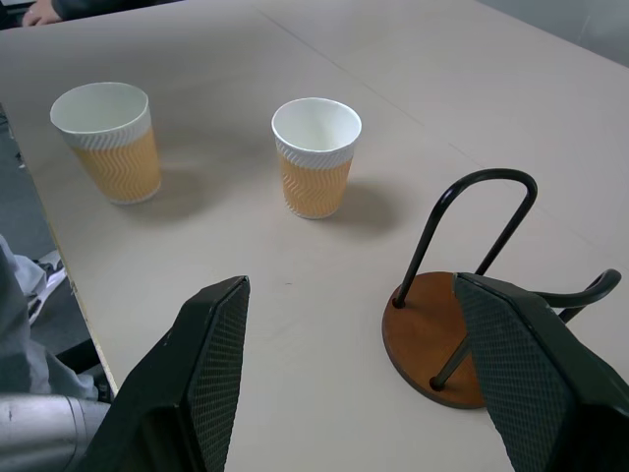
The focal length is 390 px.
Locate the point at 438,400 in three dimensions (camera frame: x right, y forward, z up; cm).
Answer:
(8.5, 25.0, -10.7)

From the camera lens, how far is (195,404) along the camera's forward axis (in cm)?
6.2

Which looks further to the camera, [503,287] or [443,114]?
[443,114]

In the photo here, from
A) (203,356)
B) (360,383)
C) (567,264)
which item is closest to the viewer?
(203,356)

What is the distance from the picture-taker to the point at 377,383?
10.16 inches

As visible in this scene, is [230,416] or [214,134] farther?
[214,134]

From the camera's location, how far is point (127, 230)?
0.33m

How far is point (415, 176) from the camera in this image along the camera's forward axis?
0.39 meters

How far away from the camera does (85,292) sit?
0.958 feet

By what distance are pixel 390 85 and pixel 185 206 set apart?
31.8cm

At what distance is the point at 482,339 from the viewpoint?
0.09 m

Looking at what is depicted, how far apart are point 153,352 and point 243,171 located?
329 mm

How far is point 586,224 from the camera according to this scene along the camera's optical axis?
0.36m

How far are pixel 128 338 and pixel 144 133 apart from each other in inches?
6.39

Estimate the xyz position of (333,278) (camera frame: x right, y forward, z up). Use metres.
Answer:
(0.020, 0.309, -0.033)

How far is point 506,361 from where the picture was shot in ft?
0.26

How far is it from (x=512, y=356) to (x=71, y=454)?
44.6 centimetres

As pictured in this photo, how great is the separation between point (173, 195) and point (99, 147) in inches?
3.07

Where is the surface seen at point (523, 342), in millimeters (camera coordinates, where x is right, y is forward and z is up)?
(40, 72, -20)

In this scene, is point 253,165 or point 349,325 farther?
point 253,165

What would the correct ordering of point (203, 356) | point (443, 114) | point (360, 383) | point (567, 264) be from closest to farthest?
1. point (203, 356)
2. point (360, 383)
3. point (567, 264)
4. point (443, 114)

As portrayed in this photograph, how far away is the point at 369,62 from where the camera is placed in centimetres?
54.6

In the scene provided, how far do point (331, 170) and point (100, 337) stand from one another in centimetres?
20.9
